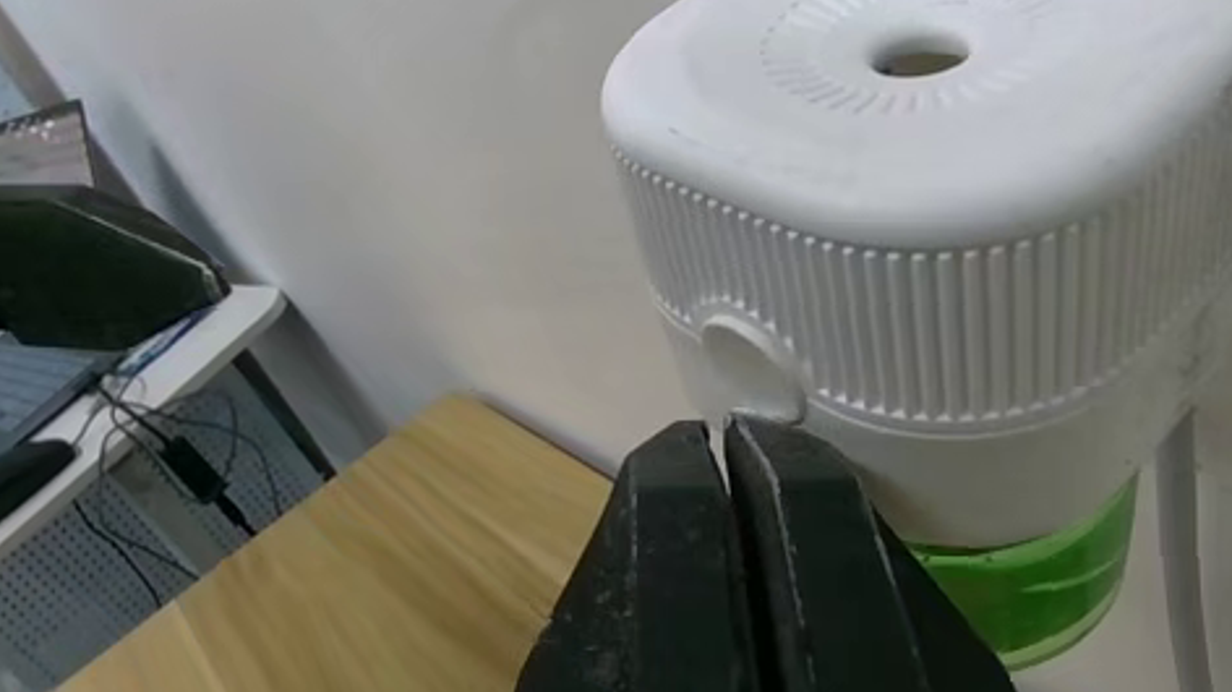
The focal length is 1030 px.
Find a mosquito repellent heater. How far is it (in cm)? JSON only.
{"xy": [943, 150], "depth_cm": 8.0}
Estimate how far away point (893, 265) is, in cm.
8.0
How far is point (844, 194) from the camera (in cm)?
8.0
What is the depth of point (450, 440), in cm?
57.4
